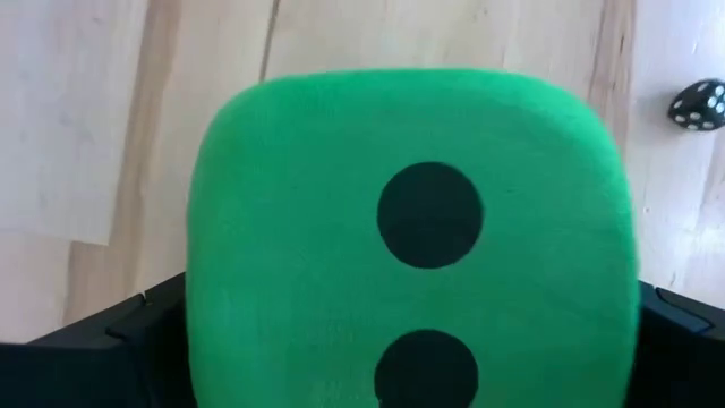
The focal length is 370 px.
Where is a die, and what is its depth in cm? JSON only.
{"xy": [696, 112], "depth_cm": 13.2}
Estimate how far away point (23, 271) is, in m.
0.13
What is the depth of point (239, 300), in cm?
5.9
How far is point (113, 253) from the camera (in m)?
0.13
